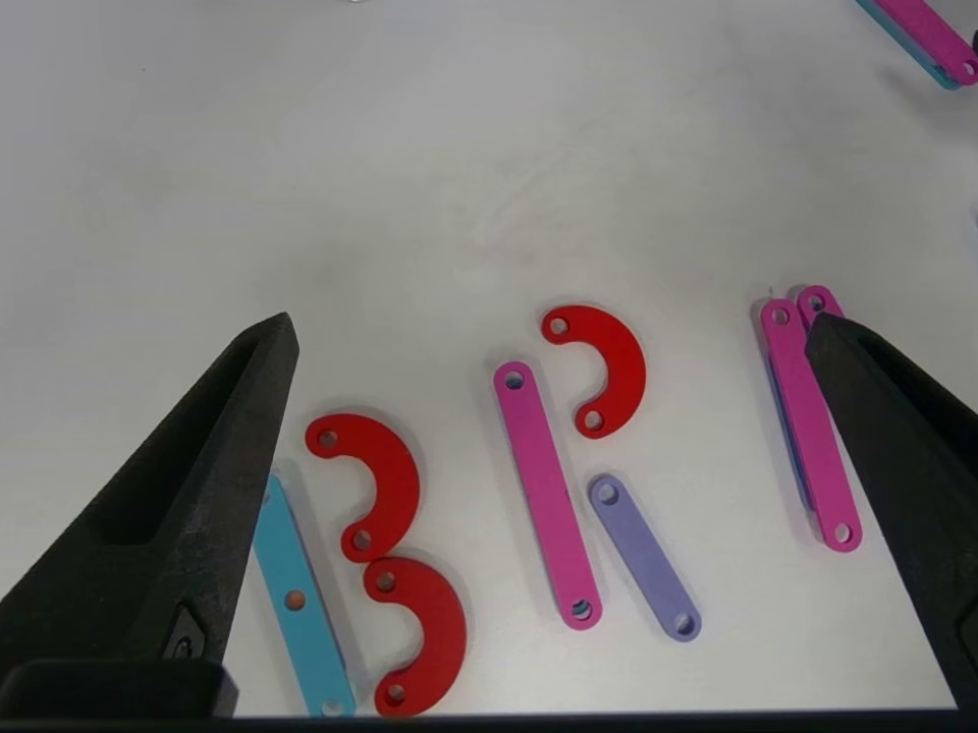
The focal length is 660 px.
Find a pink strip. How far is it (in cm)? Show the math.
Position in the image: (514, 380)
Edge pixels: (508, 363), (586, 628)
Apparent span = √((586 - 508)² + (628 - 363)²) = 276 px
True span ≈ 13.3 cm
Distance from the camera = focal length × true span / apparent span = 660 × 13.3 / 276 = 31.8 cm
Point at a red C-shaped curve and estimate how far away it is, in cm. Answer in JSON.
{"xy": [342, 434], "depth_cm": 31.5}
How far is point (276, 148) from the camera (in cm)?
34.4
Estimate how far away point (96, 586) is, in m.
0.070
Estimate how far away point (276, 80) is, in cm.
35.1
